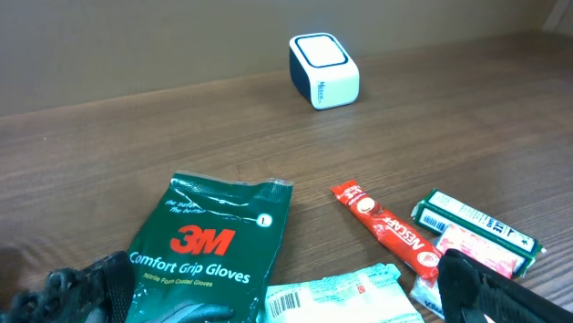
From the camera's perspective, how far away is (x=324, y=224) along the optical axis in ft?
0.986

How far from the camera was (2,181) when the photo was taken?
36.4cm

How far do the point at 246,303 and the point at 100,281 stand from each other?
156mm

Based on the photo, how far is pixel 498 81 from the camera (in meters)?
0.561

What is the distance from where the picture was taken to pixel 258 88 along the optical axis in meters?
0.555

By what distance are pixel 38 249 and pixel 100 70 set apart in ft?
1.119

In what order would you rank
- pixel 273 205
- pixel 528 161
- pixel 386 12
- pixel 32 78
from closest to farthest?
1. pixel 273 205
2. pixel 528 161
3. pixel 32 78
4. pixel 386 12

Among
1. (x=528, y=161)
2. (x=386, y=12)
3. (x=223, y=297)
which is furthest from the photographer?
(x=386, y=12)

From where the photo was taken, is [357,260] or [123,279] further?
[357,260]

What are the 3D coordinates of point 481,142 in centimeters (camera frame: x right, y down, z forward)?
(27.1, -2.6, 40.7)

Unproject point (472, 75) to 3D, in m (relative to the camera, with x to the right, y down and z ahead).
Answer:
(0.373, -0.173, 0.586)

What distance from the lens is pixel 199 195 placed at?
1.010 feet

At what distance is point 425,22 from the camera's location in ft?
2.251

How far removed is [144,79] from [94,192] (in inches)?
10.76

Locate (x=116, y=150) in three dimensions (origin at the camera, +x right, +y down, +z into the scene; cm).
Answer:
(-23.8, -1.6, 41.2)

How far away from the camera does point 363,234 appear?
0.290 m

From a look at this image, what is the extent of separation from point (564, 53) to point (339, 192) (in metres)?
0.738

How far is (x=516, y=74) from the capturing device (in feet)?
1.925

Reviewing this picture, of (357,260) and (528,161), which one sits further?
(528,161)

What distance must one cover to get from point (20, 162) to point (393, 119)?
20.90 inches

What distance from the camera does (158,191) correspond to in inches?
13.59

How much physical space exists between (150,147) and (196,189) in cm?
14.9
